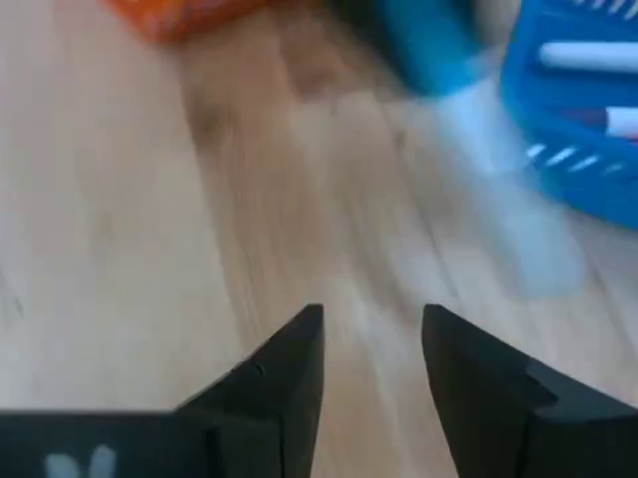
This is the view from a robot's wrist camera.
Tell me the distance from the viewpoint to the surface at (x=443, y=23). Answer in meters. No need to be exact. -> 0.17 m
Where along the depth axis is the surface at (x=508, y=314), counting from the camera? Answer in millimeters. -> 140 mm
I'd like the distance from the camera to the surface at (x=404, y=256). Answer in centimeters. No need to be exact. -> 14 cm
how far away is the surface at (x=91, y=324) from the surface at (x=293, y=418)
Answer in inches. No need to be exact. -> 4 in
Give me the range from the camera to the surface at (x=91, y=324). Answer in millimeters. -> 137 mm
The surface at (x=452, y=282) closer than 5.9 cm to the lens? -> no
